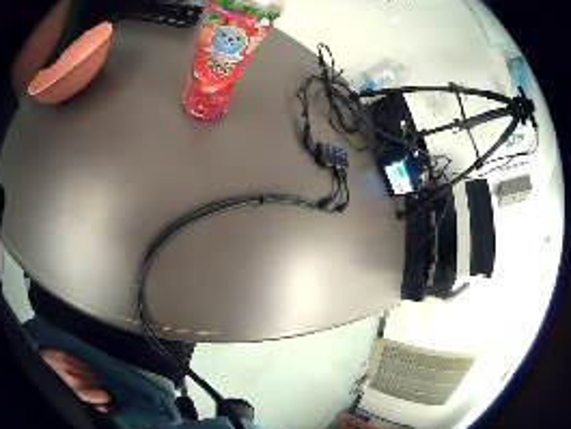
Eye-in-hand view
quick check: the point at [309, 236] or the point at [354, 236] closer to cam?
The point at [309, 236]

Looking at this photo, what's the depth of the point at [169, 115]? No need to be exact.
163 millimetres

the point at [291, 305] further than 500 millimetres from cam
No

distance camera the point at [156, 328]
No need to be exact.
134 millimetres

Between the point at [253, 322] and the point at [291, 305], how far is it? No need to be exact.
69 millimetres

The point at [253, 322] and the point at [401, 212]: which is further from the camera?
The point at [401, 212]

Can you measure the point at [169, 115] to the point at [401, 212]? No need to be exact.
677 millimetres

